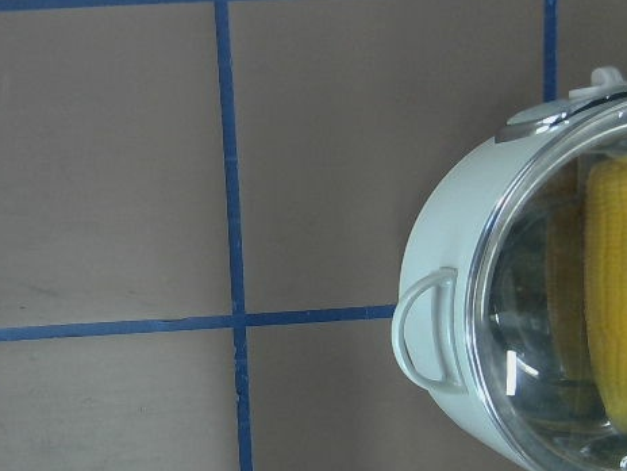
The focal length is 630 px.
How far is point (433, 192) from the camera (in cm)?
44.1
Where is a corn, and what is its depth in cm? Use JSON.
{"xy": [620, 184], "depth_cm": 38.5}
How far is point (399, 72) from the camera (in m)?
0.459
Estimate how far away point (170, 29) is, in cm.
45.0
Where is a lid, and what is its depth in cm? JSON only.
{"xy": [561, 299], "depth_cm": 43.0}
